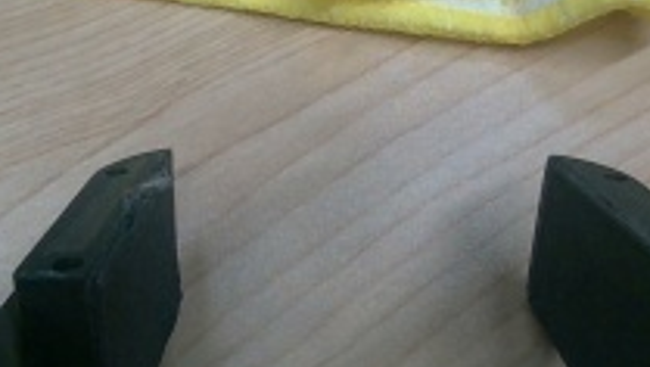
**What's the camera depth reading for point (213,194)?
(1) 4.5 in (2) 2.2 in**
(1) 4.5 in

**What's the camera depth reading for point (63,135)?
(1) 2.1 in (2) 4.7 in (3) 1.0 in (4) 10.2 in**
(2) 4.7 in

**What's the camera depth reading for point (636,116)?
(1) 2.6 in (2) 5.0 in (3) 1.3 in**
(2) 5.0 in

**What's the camera depth reading for point (69,91)?
(1) 4.9 in (2) 2.7 in**
(1) 4.9 in

**What's the camera depth reading for point (427,150)?
(1) 3.4 in (2) 4.8 in (3) 2.4 in (4) 1.7 in**
(2) 4.8 in

